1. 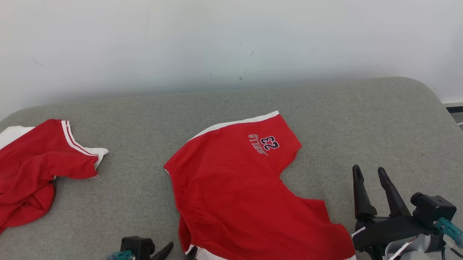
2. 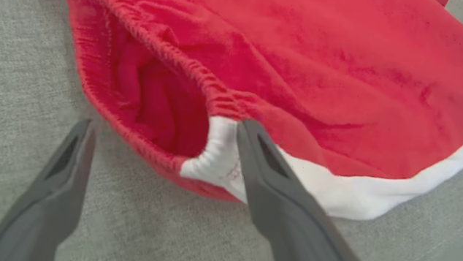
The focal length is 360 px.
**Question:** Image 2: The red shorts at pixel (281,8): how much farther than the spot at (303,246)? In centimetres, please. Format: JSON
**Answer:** {"estimate_cm": 12.1}

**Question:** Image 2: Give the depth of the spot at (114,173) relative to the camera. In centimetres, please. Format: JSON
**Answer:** {"estimate_cm": 13.4}

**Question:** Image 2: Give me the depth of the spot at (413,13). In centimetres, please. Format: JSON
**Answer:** {"estimate_cm": 24.1}

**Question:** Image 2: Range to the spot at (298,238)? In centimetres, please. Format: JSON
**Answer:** {"estimate_cm": 7.5}

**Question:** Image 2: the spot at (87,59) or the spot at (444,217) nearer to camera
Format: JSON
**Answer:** {"estimate": "spot at (87,59)"}

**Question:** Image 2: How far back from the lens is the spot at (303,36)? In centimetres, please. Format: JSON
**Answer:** {"estimate_cm": 19.7}

